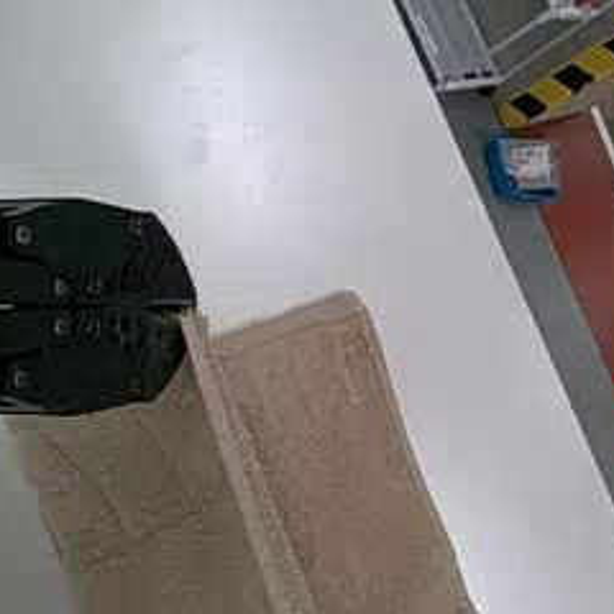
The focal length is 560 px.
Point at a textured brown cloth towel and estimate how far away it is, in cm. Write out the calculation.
Pixel: (318, 523)
Edge pixels: (65, 560), (404, 438)
Apparent size = √((404 - 65)² + (560 - 438)²) = 360 px
Real size ≈ 19.6 cm
Depth = focal length × real size / apparent size = 560 × 19.6 / 360 = 30.5 cm
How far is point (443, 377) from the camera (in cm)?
39.9
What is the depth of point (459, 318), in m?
0.426
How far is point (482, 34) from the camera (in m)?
2.035
